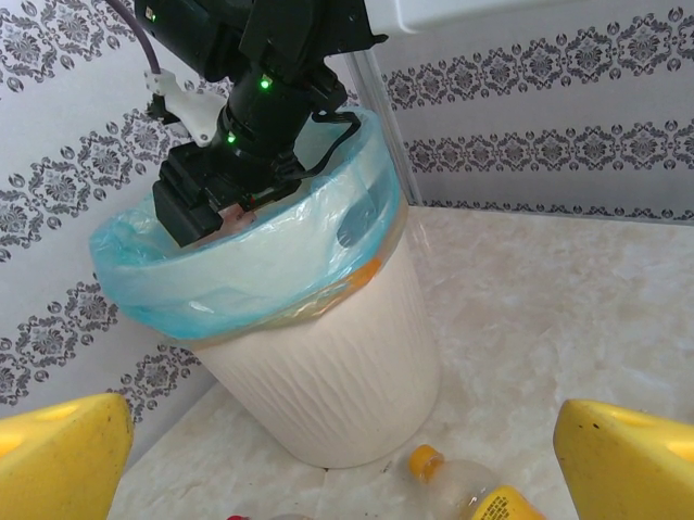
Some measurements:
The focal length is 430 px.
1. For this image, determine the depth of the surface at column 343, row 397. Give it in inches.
14.8
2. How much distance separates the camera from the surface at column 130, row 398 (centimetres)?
56.2
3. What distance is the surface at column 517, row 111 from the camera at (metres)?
0.657
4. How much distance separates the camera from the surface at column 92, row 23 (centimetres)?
48.1
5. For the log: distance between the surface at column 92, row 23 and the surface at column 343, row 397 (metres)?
0.499
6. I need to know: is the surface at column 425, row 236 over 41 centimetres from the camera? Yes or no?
yes
